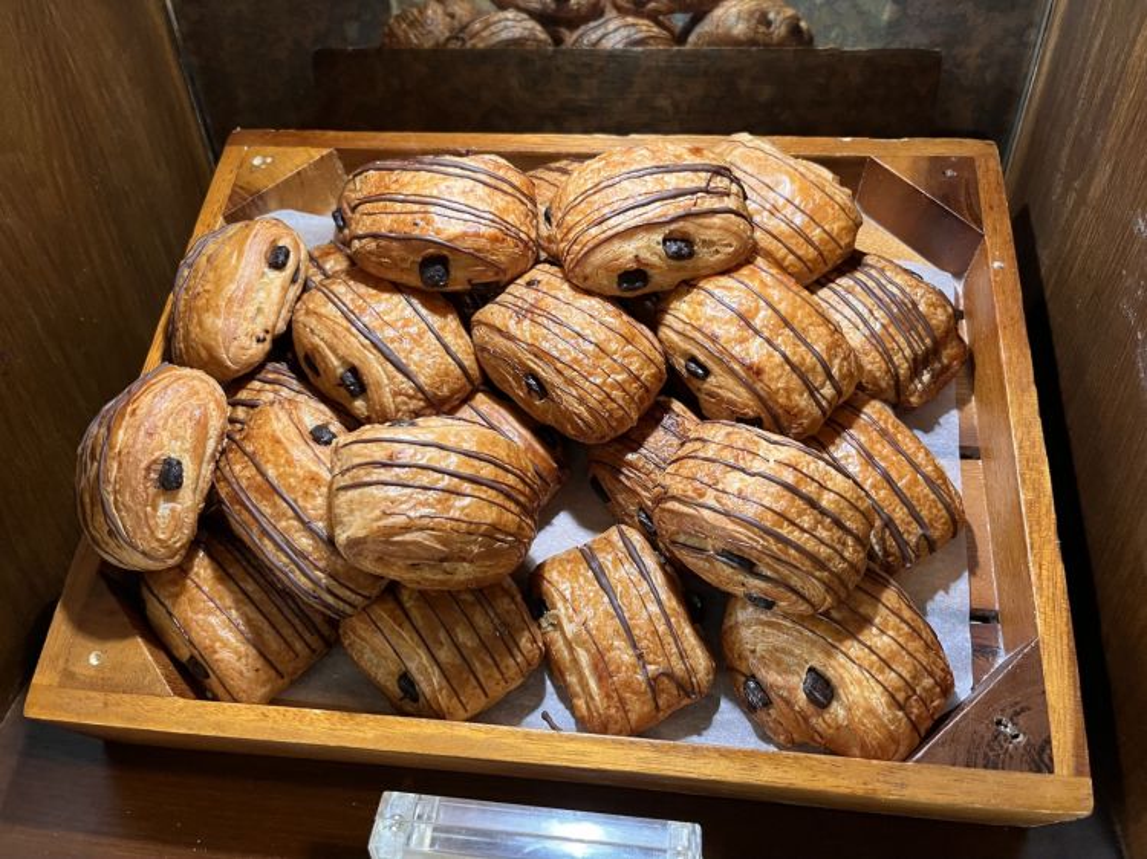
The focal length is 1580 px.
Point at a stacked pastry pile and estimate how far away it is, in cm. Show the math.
Location: (474, 473)
Opposite edges: (83, 442), (939, 466)
Size in the image = sqrt((939 - 83)**2 + (466 - 442)**2) = 856 px
Actual size ~ 38.0 cm
Distance = focal length * actual size / size in the image = 1580 * 38.0 / 856 = 70.1 cm
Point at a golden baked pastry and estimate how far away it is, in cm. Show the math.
Location: (841, 671)
Opposite edges: (725, 656), (952, 687)
Size in the image = sqrt((952 - 725)**2 + (687 - 656)**2) = 229 px
Actual size ~ 9.8 cm
Distance = focal length * actual size / size in the image = 1580 * 9.8 / 229 = 67.6 cm
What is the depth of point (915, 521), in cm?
70.9
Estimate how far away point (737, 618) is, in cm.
69.3
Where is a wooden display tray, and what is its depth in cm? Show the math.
Location: (1004, 537)
Opposite edges: (71, 583), (1049, 514)
Size in the image = sqrt((1049 - 71)**2 + (583 - 514)**2) = 980 px
Actual size ~ 43.2 cm
Distance = focal length * actual size / size in the image = 1580 * 43.2 / 980 = 69.6 cm
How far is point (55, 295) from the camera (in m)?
0.793
